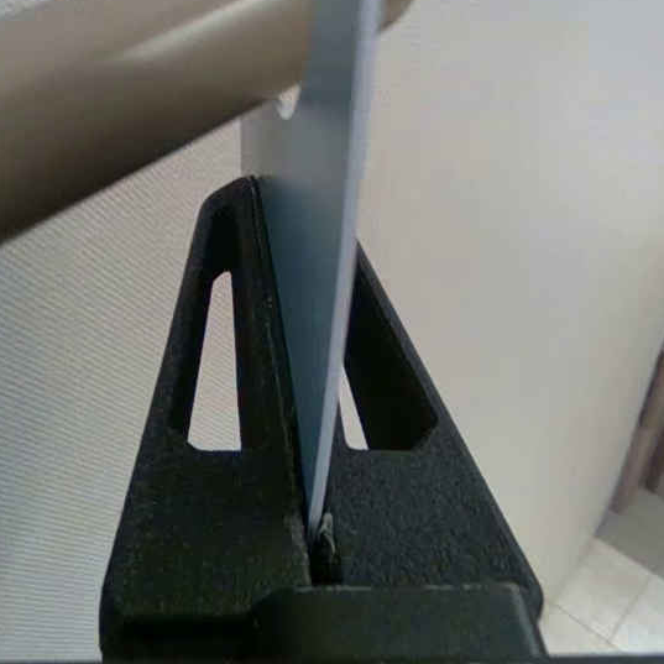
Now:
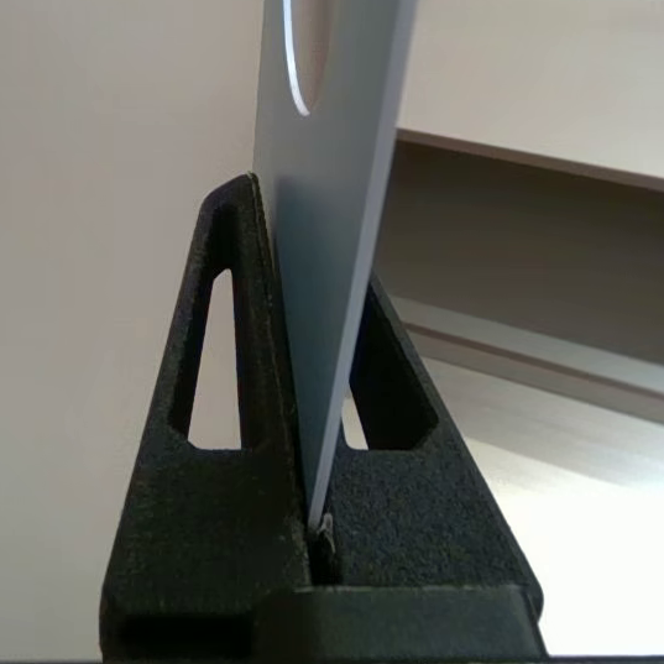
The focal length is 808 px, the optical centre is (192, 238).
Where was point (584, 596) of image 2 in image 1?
out of view
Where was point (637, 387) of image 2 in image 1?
out of view
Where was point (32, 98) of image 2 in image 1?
[521, 210]
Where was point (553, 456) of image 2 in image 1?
out of view
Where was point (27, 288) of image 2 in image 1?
[459, 401]
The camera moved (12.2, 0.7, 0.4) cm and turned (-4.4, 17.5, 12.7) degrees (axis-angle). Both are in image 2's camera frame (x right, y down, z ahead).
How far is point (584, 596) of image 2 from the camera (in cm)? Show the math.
Match in image 1: out of view, so can't triangulate
Depth by eye ≈ 93.9 cm
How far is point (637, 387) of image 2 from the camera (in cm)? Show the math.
Match in image 1: out of view, so can't triangulate
Depth by eye ≈ 109.0 cm
